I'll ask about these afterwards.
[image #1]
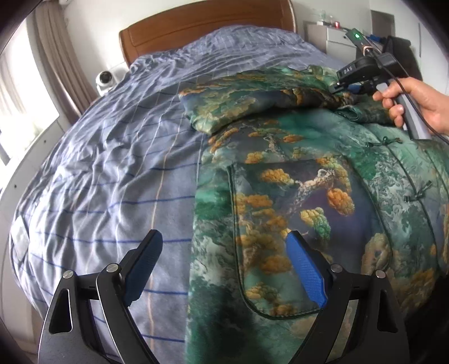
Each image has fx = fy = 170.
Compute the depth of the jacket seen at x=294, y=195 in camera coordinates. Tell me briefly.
5.6 inches or so.

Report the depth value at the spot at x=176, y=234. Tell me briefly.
Approximately 6.6 inches.

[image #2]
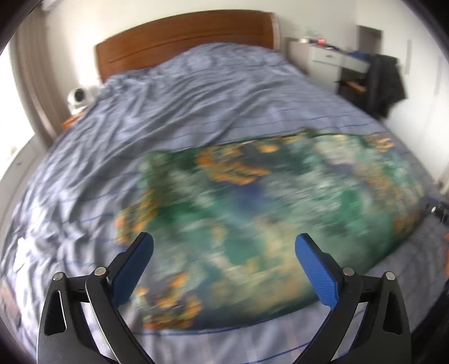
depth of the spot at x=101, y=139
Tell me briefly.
That's 19.2 inches.

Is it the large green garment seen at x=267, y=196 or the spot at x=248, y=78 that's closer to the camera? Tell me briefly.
The large green garment seen at x=267, y=196 is nearer.

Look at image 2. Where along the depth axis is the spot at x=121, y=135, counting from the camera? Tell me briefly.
About 18.7 inches from the camera.

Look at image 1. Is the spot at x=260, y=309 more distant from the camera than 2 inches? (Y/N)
Y.

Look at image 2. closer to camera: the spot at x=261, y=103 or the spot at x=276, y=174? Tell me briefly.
The spot at x=276, y=174 is the nearer one.

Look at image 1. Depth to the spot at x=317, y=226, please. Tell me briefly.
4.8 inches, roughly.

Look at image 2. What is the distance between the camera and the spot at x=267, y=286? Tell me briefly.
Close to 5.7 inches.

